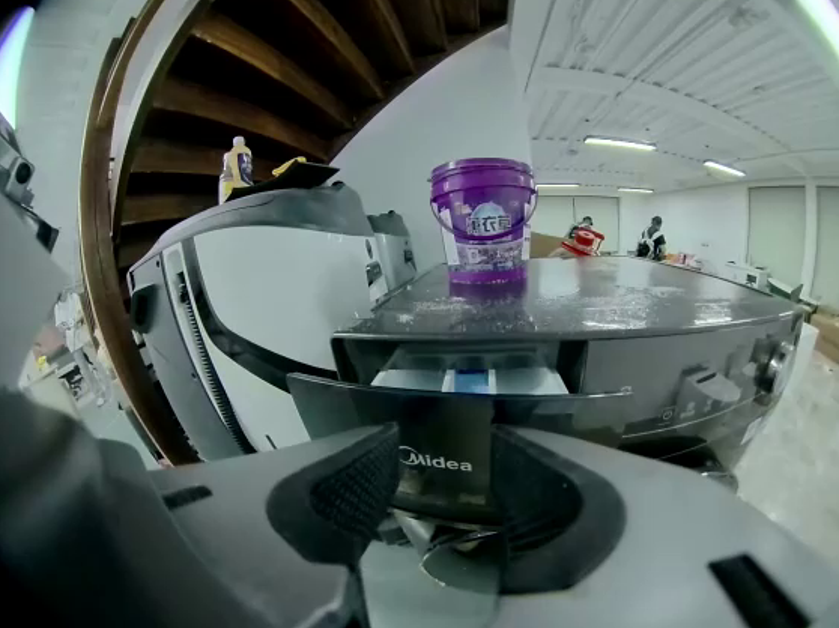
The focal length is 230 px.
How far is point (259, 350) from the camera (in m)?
0.352
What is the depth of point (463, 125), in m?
1.272
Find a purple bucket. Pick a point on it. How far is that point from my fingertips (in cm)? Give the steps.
Where the fingertips would meet: at (432, 427), depth ≈ 10.7 cm
Purple bucket: at (483, 199), depth ≈ 28.4 cm
Forward = object depth − fingertip depth = 28.4 − 10.7 = 17.7 cm
Right of the fingertips ≈ 5.7 cm
Down from the fingertips ≈ -21.8 cm
Distance = √(forward² + right² + down²) = √(17.7² + 5.7² + (-21.8)²) = 28.7 cm
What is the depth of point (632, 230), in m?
4.686
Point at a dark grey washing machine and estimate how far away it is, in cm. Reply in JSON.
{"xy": [650, 359], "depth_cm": 13.3}
